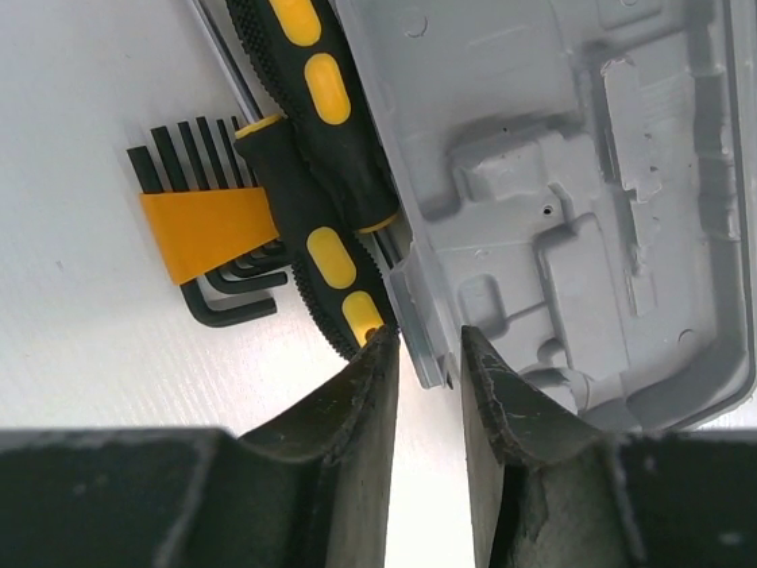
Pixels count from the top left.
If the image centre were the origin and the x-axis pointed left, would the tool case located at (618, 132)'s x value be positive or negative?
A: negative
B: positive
A
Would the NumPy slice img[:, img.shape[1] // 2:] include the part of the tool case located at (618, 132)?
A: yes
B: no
A
